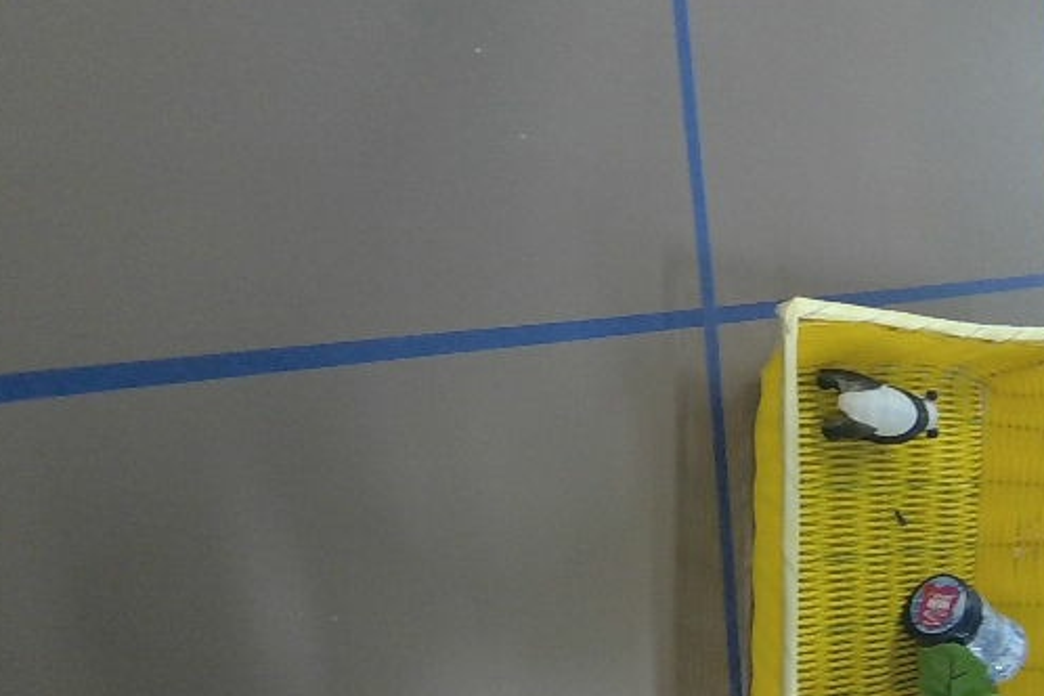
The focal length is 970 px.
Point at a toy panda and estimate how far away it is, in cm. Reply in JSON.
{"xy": [887, 416], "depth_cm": 58.8}
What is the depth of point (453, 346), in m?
0.452
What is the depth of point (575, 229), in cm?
49.4
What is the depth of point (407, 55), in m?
0.434
